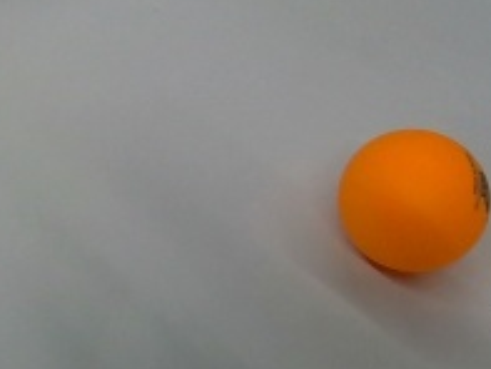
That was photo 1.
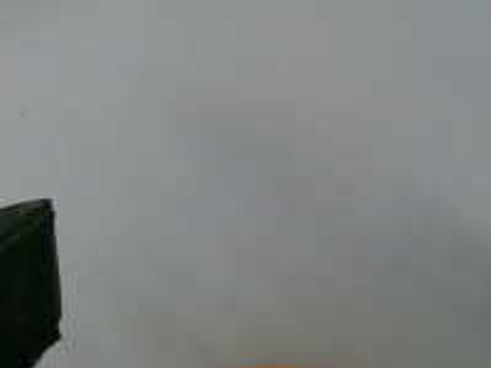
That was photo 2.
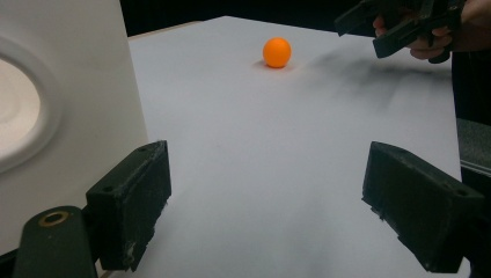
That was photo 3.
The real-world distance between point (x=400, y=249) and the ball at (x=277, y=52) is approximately 27.5 centimeters.
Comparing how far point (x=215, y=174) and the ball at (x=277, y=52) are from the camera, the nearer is point (x=215, y=174).
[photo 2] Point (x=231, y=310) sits 14.8 centimeters from the camera.
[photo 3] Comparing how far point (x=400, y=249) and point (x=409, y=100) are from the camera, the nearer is point (x=400, y=249).
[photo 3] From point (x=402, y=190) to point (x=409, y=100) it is 26.3 centimeters.
